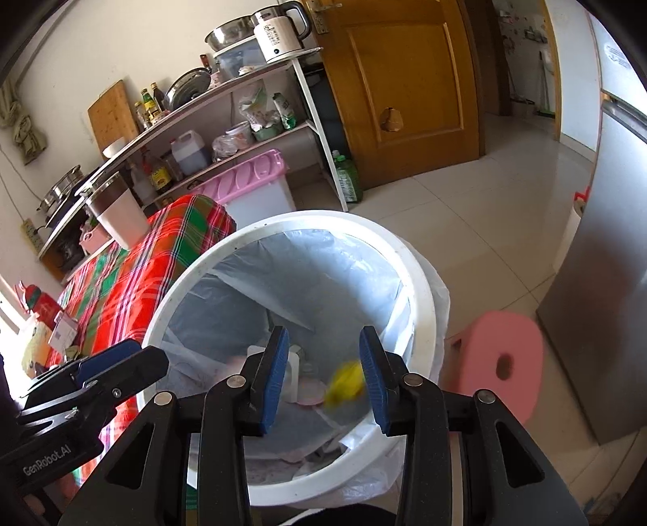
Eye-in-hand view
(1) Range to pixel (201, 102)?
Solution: About 0.709m.
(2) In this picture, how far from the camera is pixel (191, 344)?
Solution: The camera is 0.229m from pixel (191, 344).
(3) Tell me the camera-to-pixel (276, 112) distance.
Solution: Roughly 0.992m.
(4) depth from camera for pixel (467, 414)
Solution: It's about 0.062m away.
